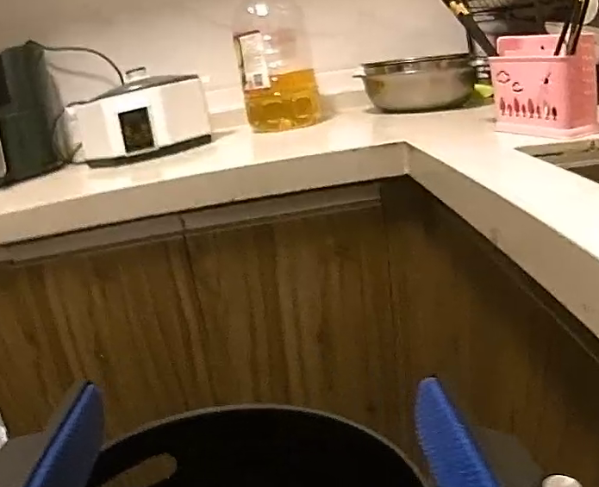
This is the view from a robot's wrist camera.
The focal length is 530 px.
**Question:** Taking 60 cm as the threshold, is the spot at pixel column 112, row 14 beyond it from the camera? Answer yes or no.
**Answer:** yes

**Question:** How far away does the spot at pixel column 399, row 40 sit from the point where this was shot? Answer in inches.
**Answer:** roughly 48 in

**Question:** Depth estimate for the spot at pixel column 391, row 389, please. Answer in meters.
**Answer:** roughly 0.88 m

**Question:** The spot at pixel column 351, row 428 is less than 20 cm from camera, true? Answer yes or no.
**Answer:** no

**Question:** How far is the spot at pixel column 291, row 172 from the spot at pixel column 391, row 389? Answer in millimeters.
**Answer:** roughly 417 mm

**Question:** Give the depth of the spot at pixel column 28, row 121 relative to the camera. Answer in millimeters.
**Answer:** roughly 1014 mm

